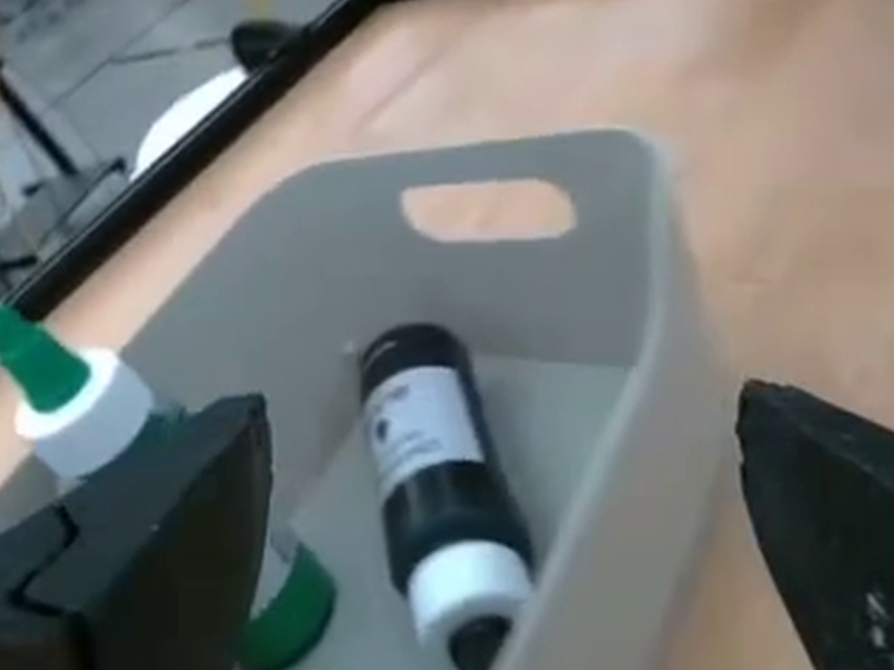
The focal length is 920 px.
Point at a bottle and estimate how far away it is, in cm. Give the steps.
Position in the image: (458, 540)
Endpoints: (384, 530), (505, 489)
Apparent span = sqrt((505 - 384)^2 + (530 - 489)^2) = 128 px
Actual span ≈ 3.1 cm
Distance from the camera = focal length * actual span / apparent span = 920 * 3.1 / 128 = 22.3 cm
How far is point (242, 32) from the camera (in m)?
0.660
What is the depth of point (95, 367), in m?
0.204
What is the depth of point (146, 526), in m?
0.071
